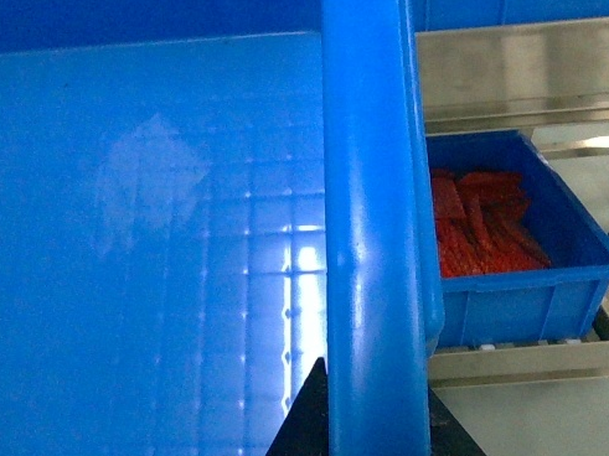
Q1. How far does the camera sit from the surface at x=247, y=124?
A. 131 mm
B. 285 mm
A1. B

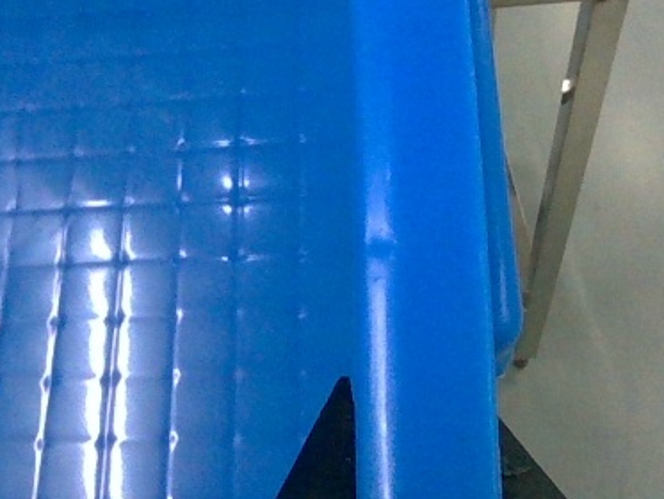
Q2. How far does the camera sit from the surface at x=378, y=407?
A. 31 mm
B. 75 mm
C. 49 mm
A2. B

